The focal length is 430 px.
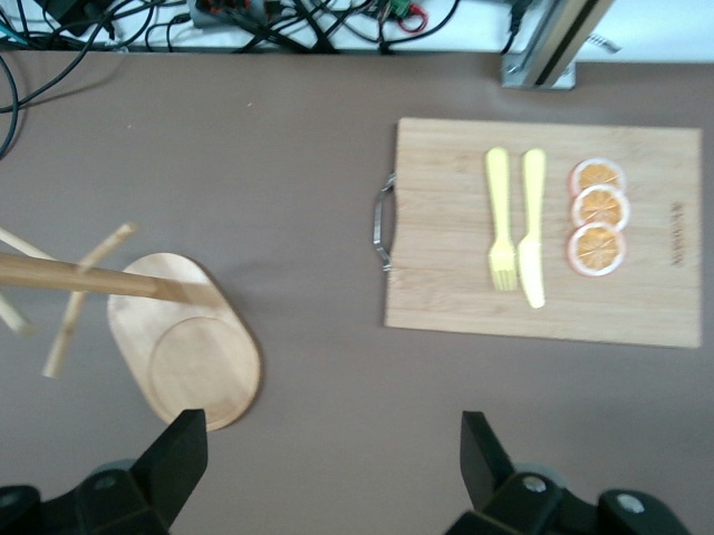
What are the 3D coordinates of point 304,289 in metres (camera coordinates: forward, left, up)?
(0.499, 0.065, -0.020)

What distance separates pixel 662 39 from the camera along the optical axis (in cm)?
50.2

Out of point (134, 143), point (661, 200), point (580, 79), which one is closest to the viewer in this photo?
point (661, 200)

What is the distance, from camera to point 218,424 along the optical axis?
0.481 meters

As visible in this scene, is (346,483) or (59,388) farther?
(59,388)

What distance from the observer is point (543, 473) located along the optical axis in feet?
1.501

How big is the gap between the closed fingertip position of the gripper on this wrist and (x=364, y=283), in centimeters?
33.4

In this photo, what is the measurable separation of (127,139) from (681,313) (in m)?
0.667

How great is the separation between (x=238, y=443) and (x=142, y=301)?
19.7 centimetres

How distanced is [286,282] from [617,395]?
15.09 inches

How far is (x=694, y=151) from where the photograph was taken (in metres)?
0.465

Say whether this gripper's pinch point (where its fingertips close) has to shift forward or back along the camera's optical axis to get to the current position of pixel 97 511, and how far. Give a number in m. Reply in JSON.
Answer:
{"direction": "back", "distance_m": 0.071}

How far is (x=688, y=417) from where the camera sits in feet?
1.483

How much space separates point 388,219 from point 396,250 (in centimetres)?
4.1

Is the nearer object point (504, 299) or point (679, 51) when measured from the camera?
point (504, 299)

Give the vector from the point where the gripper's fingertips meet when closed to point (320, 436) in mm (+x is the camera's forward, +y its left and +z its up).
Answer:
(316, 34, -121)

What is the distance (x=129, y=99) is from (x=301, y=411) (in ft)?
1.446

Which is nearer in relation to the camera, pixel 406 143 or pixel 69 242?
pixel 406 143

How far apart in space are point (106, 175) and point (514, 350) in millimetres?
530

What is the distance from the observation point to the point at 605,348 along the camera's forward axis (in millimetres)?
466

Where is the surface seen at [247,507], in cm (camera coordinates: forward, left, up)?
(47.8, 12.6, -26.3)

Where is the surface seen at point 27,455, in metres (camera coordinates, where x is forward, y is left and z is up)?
(0.503, 0.391, -0.215)

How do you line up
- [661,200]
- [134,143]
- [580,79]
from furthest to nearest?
1. [134,143]
2. [580,79]
3. [661,200]

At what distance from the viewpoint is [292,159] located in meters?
0.516

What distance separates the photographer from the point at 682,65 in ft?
1.611

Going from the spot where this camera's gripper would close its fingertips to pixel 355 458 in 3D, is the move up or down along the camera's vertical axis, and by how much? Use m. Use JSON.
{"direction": "down", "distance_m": 0.143}

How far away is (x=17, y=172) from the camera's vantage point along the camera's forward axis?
543 millimetres
